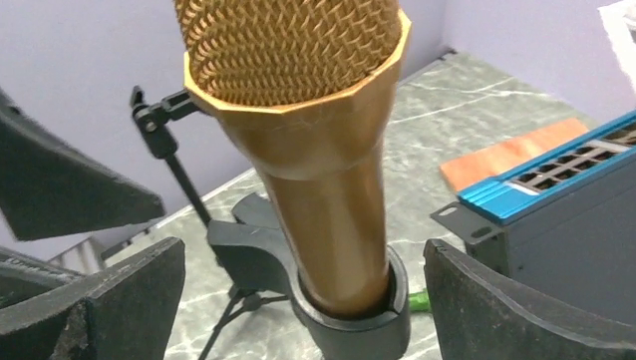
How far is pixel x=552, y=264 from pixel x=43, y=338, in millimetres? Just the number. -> 246
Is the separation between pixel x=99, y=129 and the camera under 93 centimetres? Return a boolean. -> true
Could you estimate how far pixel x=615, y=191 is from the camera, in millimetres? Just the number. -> 240
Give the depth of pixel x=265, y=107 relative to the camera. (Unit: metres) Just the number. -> 0.091
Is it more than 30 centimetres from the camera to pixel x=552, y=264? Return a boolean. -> false
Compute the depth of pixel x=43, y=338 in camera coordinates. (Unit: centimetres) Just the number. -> 7.3
